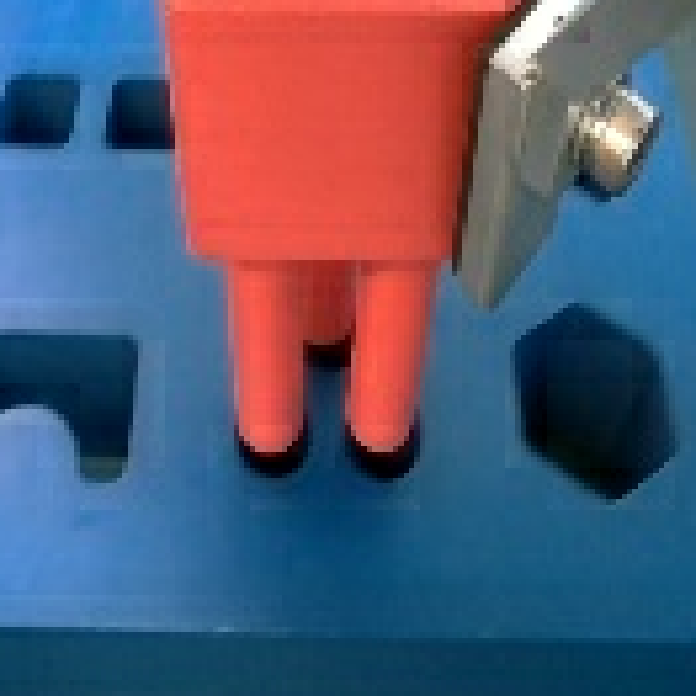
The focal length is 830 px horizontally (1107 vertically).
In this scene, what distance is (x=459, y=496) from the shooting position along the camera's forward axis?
0.647 ft

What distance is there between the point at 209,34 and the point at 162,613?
10.7 cm

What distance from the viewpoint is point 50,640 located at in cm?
18.3

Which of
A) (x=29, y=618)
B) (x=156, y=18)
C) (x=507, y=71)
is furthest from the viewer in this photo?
(x=156, y=18)

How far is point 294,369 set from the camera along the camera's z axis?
162 millimetres

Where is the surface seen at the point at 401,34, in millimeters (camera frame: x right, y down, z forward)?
(7, -31, 108)

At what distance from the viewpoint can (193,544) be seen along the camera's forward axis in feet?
0.616

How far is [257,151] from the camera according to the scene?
0.392 feet

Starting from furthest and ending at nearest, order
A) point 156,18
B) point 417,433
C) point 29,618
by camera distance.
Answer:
point 156,18 → point 417,433 → point 29,618

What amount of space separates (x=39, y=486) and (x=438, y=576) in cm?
9.3

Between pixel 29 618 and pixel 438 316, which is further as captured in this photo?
pixel 438 316

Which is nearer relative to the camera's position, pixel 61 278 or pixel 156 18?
pixel 61 278

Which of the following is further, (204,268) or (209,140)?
(204,268)

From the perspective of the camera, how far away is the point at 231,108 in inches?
4.51

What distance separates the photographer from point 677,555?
0.195 meters

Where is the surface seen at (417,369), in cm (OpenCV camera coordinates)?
(1.3, 0.3, 16.4)

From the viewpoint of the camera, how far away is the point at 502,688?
204mm

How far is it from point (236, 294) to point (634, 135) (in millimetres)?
73

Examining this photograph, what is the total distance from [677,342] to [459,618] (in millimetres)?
85

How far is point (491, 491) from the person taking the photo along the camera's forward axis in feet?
0.651

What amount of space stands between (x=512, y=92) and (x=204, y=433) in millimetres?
118

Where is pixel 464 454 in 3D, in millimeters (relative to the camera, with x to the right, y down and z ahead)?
(28, 19, 202)

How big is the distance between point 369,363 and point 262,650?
5.9 cm
